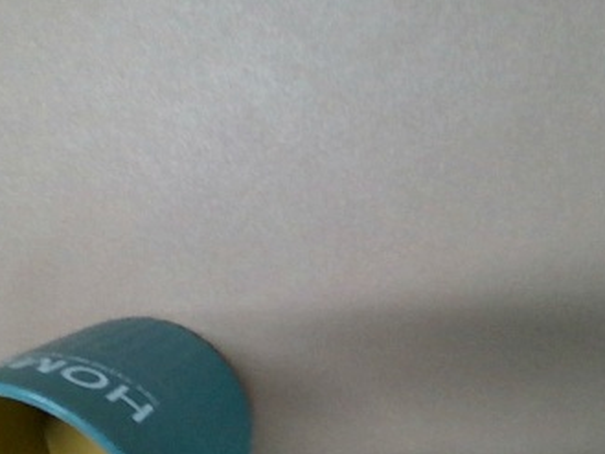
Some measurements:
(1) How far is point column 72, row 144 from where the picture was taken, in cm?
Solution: 22.7
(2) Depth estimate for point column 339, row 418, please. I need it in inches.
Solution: 8.7
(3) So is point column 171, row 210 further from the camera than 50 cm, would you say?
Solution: No.
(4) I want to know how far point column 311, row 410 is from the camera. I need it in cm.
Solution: 22.2
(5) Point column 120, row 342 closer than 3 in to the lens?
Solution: No.
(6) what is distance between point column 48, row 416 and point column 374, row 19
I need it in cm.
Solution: 16.1
